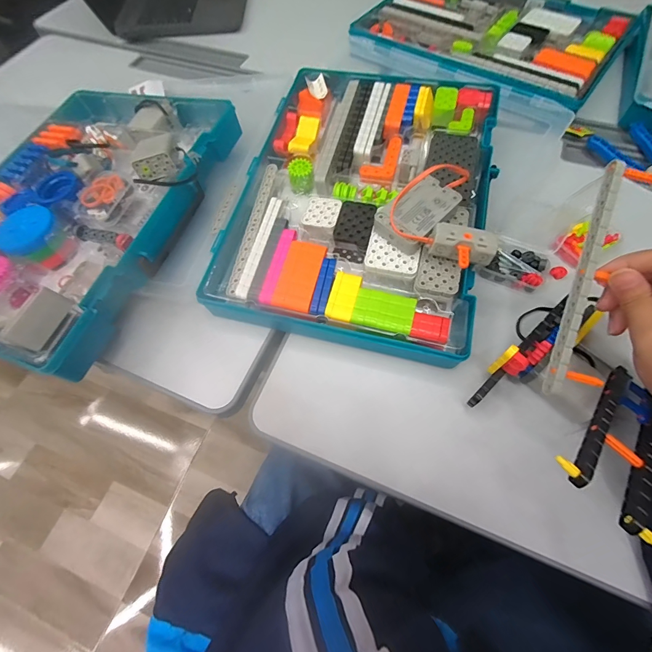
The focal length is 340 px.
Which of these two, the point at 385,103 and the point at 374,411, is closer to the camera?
the point at 374,411

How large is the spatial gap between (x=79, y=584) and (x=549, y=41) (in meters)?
1.365

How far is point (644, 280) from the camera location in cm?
23.6

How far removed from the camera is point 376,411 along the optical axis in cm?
31.3

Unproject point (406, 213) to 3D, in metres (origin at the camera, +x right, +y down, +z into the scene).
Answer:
(0.077, -0.107, 0.325)

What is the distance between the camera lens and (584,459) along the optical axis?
8.49 inches

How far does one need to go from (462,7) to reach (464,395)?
62.7 centimetres

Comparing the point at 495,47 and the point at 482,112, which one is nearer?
the point at 482,112

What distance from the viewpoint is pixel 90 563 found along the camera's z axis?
785 millimetres

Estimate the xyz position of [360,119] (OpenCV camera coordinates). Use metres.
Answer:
(0.041, -0.248, 0.409)

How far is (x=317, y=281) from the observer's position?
0.328m

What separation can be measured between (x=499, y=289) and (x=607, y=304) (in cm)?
11.1

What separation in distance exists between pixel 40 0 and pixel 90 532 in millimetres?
1375

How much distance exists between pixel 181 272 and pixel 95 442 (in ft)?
2.653

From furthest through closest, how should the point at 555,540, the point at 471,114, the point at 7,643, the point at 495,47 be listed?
the point at 7,643, the point at 495,47, the point at 471,114, the point at 555,540

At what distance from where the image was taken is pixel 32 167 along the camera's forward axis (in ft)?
1.350

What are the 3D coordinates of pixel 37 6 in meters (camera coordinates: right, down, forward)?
(-0.772, -0.856, 0.916)

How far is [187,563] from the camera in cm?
42.6

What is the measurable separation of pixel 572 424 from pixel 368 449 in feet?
0.583

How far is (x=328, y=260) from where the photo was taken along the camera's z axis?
33.6 centimetres

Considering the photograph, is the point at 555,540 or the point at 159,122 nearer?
the point at 555,540

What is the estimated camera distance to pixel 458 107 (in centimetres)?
40.8

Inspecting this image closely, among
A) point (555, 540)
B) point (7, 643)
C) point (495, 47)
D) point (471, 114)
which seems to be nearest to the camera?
point (555, 540)
